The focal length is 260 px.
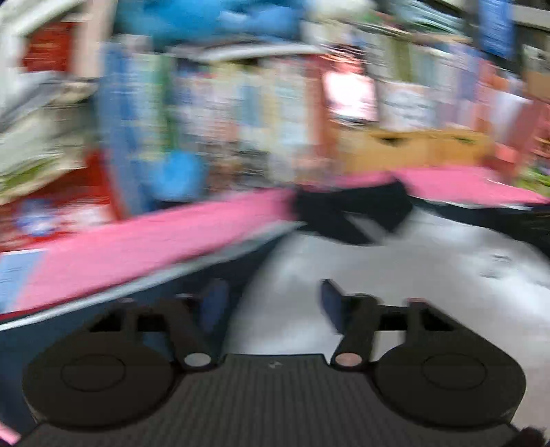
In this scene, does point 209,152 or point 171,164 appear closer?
point 171,164

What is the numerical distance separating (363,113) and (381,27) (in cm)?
21.2

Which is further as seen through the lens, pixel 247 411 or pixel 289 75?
pixel 289 75

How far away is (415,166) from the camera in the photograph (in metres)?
0.466

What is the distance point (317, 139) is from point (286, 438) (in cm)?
43.3

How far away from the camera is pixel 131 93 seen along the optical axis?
298 mm

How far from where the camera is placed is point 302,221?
29.4cm

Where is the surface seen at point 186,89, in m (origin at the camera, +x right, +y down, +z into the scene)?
(-0.135, -0.206, 0.342)

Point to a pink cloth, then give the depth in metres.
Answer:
(138, 241), 0.310 metres

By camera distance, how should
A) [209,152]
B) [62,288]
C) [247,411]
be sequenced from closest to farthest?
1. [247,411]
2. [62,288]
3. [209,152]

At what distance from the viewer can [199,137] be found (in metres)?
0.385

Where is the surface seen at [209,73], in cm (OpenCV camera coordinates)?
(-10.0, -23.2, 34.3)

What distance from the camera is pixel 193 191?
1.241 feet

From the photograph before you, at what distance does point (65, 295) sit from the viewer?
22.4 cm

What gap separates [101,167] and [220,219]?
8.16 inches

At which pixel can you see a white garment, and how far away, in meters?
(395,275), 0.215 meters

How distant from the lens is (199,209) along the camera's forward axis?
365mm

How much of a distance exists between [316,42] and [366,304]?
405 millimetres

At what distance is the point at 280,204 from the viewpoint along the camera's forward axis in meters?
0.351
